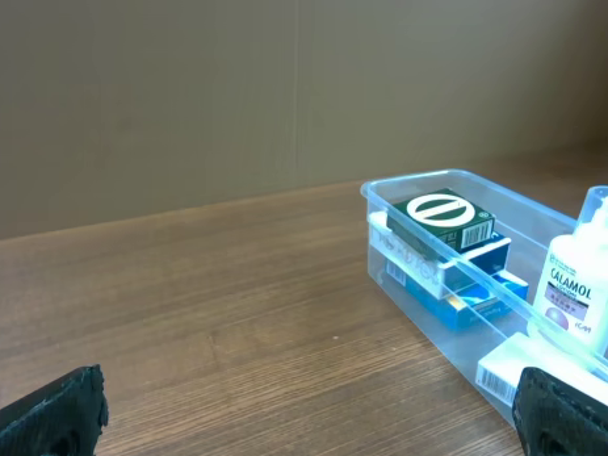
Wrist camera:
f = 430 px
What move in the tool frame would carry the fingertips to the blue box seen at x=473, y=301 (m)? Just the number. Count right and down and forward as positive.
0.116, 0.104, 0.184
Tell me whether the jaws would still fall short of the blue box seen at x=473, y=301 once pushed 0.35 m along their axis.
no
